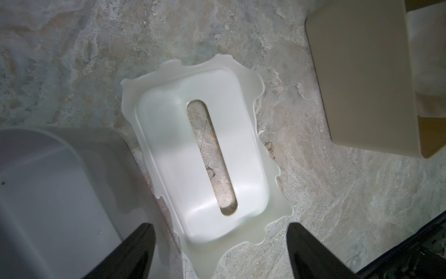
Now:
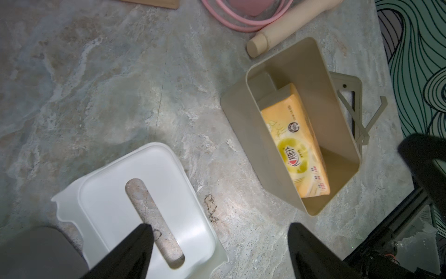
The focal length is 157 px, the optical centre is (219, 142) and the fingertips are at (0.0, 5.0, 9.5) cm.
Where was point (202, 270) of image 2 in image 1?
[254, 224]
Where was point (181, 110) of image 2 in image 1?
[254, 33]
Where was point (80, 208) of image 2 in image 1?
[136, 121]
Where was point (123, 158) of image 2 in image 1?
[189, 74]
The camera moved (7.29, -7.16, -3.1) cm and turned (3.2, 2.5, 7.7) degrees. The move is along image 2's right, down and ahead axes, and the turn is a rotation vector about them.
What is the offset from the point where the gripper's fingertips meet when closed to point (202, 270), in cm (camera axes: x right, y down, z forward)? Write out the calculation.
Same point in image 1: (254, 224)
Lens distortion: small
With the camera's turn undone = (254, 224) rotated by (-3.2, -2.5, -7.7) degrees = (259, 229)
Shift in x = 259 - 202 = 57 px
Pixels from centre = 259 - 219 = 40 px
Depth = (focal length * move right - pixels from centre * move ahead) / shift = (157 * 7.29 - 40 * (-3.1)) / 57 = (1144.53 - (-124)) / 57 = 1268.53 / 57 = 22.3 cm
Right of the camera ~ -2.5 cm
Down from the camera ~ 17.2 cm
Offset = (right, down, depth) - fingertips = (-2.5, 17.2, 22.3) - (0.0, 5.0, 9.5) = (-2.5, 12.2, 12.8) cm
Would closing now pinch that exact spot? no
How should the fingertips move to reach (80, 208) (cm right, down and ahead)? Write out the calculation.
Same point in image 1: (136, 121)
Lens distortion: small, but non-square pixels can throw off triangulation
Depth ~ 18.6 cm
Right of the camera ~ -16.6 cm
Down from the camera ~ 7.3 cm
Offset = (right, down, depth) - fingertips = (-16.6, 7.3, 18.6) - (0.0, 5.0, 9.5) = (-16.6, 2.3, 9.1) cm
Would closing now pinch that exact spot? no
